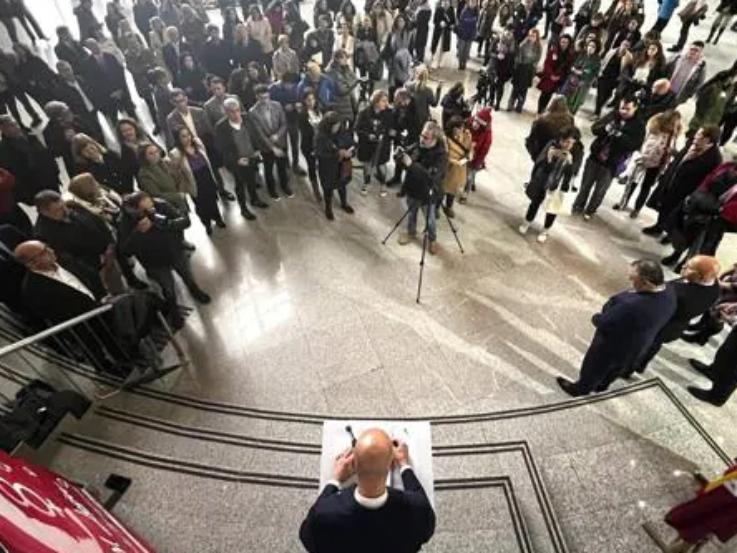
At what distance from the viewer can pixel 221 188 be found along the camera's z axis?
673 cm

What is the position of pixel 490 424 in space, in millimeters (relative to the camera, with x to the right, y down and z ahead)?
(1112, 1348, 4006)

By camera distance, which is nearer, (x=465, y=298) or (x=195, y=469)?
(x=195, y=469)

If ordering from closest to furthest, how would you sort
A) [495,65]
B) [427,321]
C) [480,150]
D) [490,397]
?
[490,397] < [427,321] < [480,150] < [495,65]

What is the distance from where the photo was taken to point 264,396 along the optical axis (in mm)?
4304

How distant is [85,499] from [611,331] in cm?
391

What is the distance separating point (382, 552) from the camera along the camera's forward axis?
221 centimetres

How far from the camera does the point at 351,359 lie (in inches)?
184

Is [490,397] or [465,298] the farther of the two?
[465,298]

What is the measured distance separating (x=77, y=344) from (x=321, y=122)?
3.77 metres

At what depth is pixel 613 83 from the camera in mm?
8261

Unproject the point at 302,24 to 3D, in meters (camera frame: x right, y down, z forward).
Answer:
(-1.37, -5.26, 9.41)

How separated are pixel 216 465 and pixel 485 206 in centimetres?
517

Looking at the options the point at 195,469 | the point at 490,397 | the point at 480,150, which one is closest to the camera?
the point at 195,469

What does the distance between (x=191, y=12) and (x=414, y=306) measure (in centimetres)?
722

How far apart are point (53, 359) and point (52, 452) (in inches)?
43.6

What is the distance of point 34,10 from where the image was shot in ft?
43.6

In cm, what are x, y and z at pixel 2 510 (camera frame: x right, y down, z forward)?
(-126, 81, 152)

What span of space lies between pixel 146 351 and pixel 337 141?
11.4 ft

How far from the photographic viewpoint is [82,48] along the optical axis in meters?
7.54

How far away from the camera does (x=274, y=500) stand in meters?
3.44

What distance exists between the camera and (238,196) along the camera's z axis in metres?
6.34

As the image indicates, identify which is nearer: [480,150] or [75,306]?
[75,306]
